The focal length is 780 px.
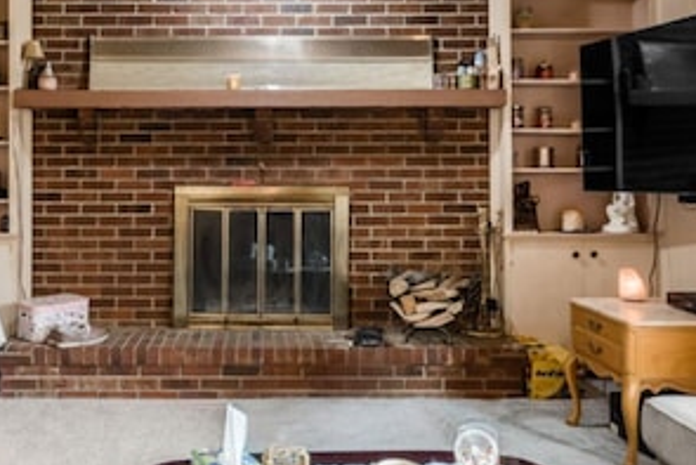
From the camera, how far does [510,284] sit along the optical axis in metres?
4.38

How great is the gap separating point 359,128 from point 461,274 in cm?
98

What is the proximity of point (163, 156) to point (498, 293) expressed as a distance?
6.54ft

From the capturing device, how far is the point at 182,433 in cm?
337

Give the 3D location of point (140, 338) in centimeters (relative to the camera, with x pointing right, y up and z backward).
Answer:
(-109, -55, -400)

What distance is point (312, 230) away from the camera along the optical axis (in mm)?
4337

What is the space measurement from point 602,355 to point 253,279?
1.84 meters

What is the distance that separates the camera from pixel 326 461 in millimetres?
2113

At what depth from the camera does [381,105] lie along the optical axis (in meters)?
4.06

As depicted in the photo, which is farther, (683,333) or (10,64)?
(10,64)

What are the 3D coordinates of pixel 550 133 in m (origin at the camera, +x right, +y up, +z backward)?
(1.11, 0.56, -4.46)

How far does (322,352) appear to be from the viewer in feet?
12.9

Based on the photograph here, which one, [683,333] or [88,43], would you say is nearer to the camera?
[683,333]

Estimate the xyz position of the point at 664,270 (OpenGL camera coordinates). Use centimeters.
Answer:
(164, -18, -436)

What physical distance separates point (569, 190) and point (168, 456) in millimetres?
2722

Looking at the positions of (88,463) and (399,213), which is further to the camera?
(399,213)

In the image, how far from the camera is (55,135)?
417 centimetres

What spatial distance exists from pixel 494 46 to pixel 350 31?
78cm

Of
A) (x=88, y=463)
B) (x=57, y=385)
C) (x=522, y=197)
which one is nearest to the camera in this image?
(x=88, y=463)

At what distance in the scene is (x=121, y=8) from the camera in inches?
163

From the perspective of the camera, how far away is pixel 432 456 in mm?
2181

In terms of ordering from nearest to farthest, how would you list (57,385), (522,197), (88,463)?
(88,463), (57,385), (522,197)

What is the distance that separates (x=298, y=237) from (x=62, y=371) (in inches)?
56.0
